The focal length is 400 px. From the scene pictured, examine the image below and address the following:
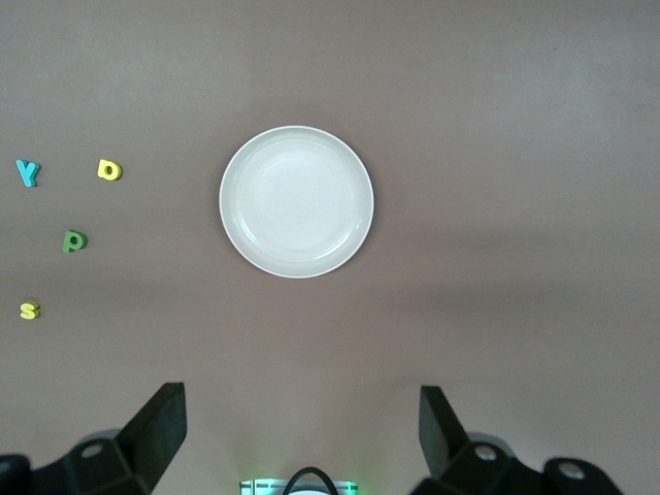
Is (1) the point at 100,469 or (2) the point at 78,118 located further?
(2) the point at 78,118

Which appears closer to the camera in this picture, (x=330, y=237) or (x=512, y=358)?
(x=330, y=237)

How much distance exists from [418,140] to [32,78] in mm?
490

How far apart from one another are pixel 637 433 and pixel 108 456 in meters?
0.821

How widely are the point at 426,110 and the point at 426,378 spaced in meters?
0.395

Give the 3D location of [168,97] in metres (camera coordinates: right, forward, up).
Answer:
(-0.207, 0.500, 0.191)

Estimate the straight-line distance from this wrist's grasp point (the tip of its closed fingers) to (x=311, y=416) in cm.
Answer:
51.4

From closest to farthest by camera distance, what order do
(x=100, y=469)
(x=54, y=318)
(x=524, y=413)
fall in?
(x=100, y=469) → (x=54, y=318) → (x=524, y=413)

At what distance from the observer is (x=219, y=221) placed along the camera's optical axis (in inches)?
21.46

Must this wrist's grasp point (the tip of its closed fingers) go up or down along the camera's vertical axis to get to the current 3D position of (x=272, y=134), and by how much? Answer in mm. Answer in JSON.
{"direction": "up", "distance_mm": 203}

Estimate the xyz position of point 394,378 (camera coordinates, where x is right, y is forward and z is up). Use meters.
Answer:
(0.096, 0.617, -0.201)

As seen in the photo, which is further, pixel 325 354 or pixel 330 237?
pixel 325 354

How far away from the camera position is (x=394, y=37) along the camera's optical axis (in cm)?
48.5

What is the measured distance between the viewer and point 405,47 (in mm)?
488

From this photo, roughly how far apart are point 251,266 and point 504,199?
0.362 m

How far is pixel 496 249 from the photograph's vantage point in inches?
22.09

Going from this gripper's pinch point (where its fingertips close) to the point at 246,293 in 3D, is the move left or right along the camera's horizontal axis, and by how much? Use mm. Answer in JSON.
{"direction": "left", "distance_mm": 112}

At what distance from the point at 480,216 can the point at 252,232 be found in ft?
1.026

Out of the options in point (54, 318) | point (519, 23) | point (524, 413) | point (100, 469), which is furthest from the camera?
point (524, 413)

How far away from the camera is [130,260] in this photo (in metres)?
0.559

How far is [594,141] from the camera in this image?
523mm

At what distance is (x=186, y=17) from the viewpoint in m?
0.475

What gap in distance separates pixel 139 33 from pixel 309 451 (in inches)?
25.58

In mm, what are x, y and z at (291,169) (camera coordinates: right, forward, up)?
(-54, 522, 104)

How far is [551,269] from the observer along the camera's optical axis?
1.874ft

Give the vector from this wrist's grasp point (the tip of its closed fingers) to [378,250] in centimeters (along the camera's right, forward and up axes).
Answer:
(7.5, 39.5, 5.8)

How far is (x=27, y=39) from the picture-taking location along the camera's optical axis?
0.479 m
